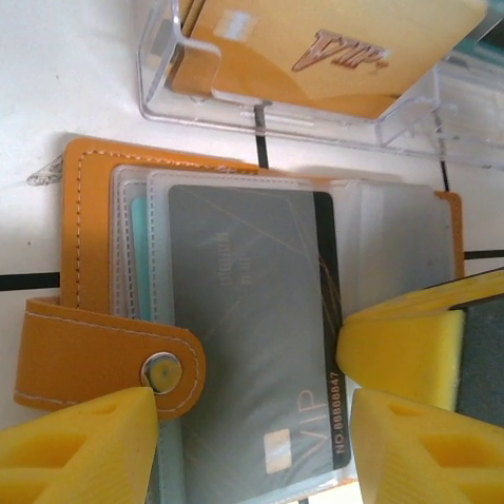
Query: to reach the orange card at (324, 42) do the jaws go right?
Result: yes
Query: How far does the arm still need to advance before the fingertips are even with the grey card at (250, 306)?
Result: 3.1 centimeters
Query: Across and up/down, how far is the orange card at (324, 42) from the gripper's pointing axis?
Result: 2.1 centimeters right; 7.4 centimeters up
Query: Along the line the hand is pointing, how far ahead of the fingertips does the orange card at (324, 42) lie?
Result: 6.8 centimeters
